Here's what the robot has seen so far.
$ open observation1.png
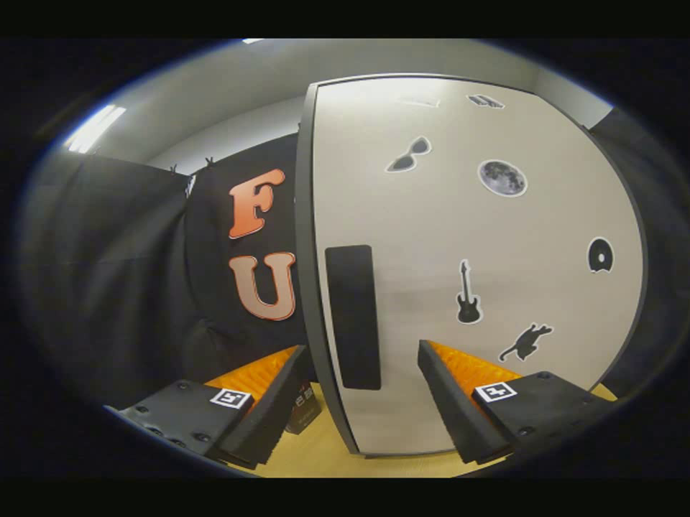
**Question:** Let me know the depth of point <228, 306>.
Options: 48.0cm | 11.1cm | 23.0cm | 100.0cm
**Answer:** 100.0cm

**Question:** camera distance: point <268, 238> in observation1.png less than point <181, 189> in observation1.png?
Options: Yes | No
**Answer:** Yes

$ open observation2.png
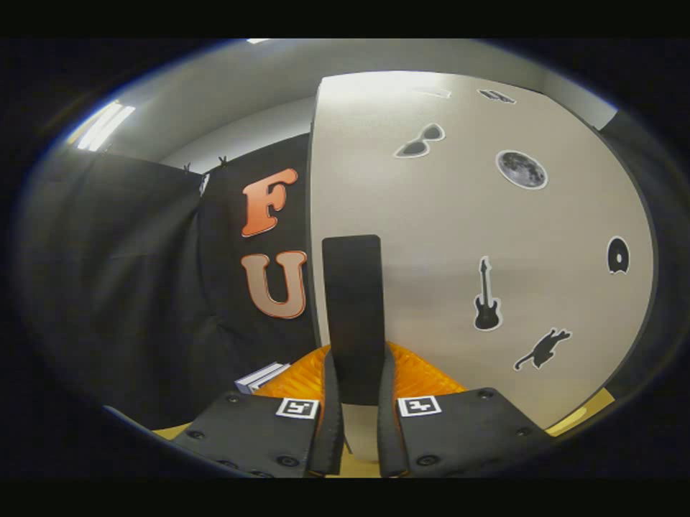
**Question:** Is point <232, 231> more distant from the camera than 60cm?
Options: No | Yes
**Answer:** Yes

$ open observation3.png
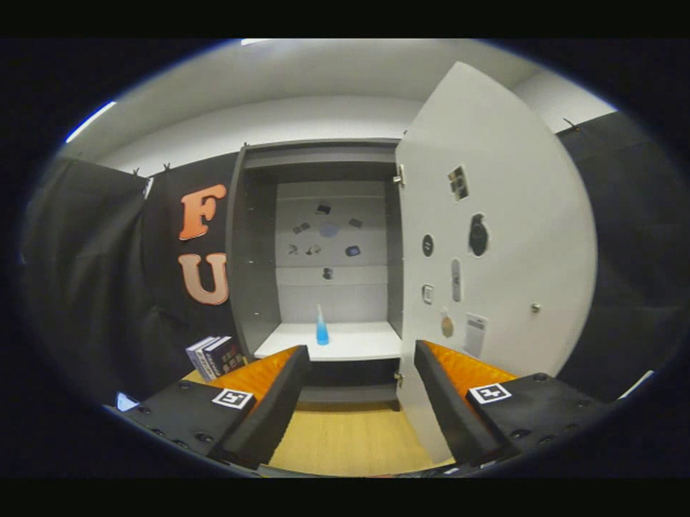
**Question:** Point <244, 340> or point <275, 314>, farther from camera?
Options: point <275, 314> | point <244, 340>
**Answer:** point <275, 314>

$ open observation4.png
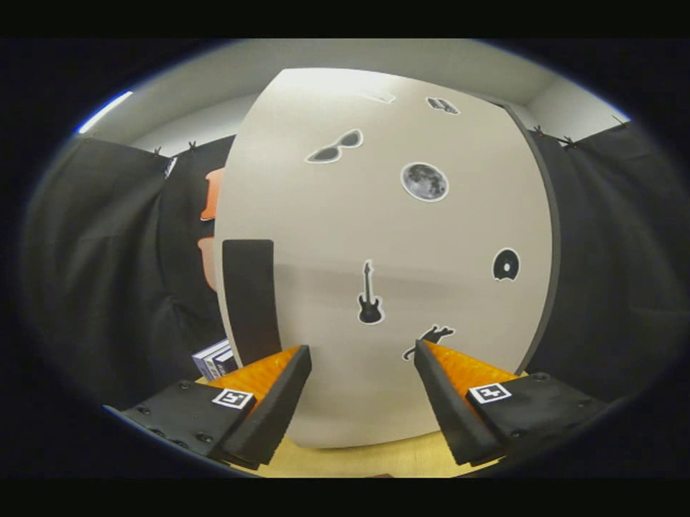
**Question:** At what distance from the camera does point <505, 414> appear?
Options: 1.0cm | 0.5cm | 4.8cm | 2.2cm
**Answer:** 4.8cm

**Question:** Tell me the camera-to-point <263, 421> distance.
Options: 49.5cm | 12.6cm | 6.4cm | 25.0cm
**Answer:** 6.4cm

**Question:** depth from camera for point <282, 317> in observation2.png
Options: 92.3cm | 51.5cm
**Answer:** 92.3cm

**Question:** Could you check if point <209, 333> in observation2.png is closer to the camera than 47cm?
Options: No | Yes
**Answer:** No

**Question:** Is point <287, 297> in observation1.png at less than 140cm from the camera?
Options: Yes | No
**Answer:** Yes

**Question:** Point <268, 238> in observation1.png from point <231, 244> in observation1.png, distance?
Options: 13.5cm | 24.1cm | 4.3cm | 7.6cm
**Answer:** 24.1cm

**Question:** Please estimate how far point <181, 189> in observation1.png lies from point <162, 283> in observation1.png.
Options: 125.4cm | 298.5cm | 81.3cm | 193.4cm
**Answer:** 81.3cm

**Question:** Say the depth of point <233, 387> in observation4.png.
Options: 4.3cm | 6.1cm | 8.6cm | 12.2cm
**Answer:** 8.6cm

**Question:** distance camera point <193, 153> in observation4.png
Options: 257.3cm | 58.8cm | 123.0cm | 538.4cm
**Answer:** 123.0cm

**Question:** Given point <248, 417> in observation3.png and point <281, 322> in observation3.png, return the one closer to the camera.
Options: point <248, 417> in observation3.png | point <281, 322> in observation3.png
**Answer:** point <248, 417> in observation3.png

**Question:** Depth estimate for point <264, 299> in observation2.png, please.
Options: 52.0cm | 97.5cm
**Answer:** 97.5cm

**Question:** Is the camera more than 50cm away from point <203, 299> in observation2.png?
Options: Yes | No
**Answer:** Yes

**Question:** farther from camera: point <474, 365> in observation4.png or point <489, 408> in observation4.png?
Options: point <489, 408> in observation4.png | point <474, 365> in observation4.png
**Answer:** point <474, 365> in observation4.png

